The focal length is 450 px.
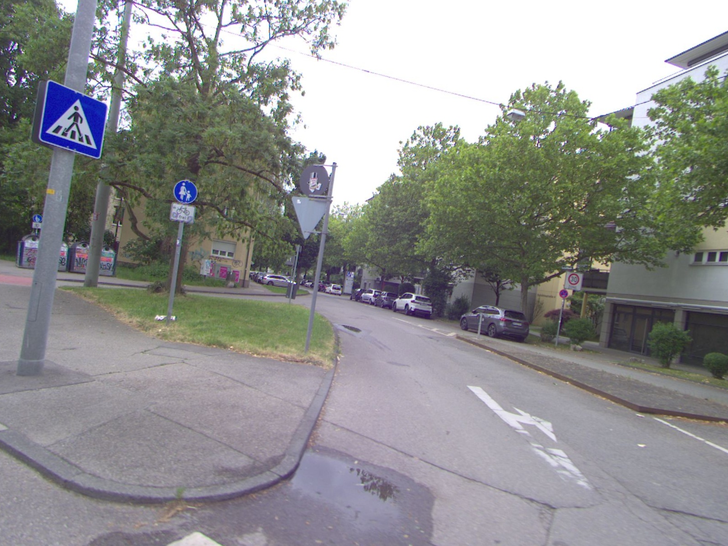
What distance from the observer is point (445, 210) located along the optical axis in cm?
2622

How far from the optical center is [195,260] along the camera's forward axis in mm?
35085

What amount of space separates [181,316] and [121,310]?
1.55 metres

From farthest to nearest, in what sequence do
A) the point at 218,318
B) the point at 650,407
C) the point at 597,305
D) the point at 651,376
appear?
the point at 597,305 → the point at 651,376 → the point at 218,318 → the point at 650,407

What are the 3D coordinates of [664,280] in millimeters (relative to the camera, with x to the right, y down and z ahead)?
(15812, 417, 23804)

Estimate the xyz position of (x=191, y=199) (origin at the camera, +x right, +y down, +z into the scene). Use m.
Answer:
(-3.24, -1.31, 8.42)

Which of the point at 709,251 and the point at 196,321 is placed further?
the point at 709,251

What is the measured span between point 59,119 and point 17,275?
20328 mm

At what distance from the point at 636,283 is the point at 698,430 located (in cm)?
2098

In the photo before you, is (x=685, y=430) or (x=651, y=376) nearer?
(x=685, y=430)

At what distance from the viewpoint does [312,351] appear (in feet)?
28.4

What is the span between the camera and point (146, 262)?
99.5 ft

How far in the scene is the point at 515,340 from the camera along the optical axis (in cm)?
2245

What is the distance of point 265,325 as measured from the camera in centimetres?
1115

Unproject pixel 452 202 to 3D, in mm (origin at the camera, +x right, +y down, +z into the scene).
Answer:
(4998, -3833, 25609)

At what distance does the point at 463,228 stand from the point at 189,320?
70.8ft

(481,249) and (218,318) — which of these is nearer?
(218,318)

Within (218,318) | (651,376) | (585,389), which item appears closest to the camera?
(585,389)

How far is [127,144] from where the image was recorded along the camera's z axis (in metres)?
12.5

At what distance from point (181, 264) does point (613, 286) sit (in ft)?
80.2

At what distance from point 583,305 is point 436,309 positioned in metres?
9.97

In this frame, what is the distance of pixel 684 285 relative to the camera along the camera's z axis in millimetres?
22753

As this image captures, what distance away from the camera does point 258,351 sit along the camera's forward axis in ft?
25.6
